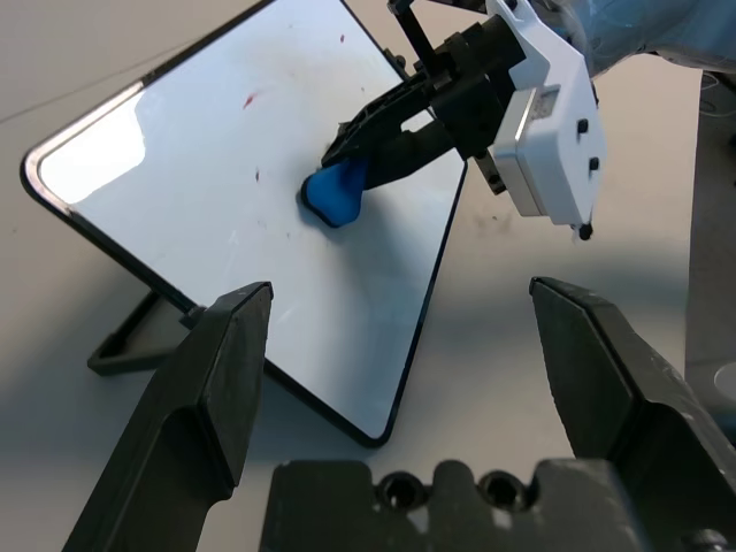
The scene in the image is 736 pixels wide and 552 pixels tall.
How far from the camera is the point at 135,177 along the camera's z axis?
0.18 m

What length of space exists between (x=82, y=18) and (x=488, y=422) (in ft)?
2.01

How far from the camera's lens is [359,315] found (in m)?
0.25

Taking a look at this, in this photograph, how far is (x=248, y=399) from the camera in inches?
3.98

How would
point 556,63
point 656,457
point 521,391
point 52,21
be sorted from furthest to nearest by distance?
point 52,21 → point 521,391 → point 556,63 → point 656,457

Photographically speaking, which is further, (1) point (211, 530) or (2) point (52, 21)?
(2) point (52, 21)

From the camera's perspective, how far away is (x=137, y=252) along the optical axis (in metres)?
0.17

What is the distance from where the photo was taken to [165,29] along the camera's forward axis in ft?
1.72

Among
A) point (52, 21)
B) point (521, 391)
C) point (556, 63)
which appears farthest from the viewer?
point (52, 21)

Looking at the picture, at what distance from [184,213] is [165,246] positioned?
0.063 ft

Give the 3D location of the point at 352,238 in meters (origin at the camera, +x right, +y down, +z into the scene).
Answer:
(-0.011, -0.023, 0.268)

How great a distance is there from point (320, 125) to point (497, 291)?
0.16 m

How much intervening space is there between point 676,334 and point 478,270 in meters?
0.14

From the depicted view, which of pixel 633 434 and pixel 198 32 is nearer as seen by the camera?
pixel 633 434

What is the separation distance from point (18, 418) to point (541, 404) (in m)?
0.27

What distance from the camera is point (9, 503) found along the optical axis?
0.618 ft

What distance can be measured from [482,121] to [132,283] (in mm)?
220

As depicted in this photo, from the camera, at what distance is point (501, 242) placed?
1.158ft

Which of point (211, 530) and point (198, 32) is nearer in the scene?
point (211, 530)

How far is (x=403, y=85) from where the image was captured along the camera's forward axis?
0.25m

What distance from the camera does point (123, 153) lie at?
18.1 centimetres

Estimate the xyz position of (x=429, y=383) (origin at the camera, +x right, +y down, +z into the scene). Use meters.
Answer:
(0.034, 0.060, 0.258)

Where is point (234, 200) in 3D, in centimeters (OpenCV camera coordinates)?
(-6.5, -3.7, 21.4)
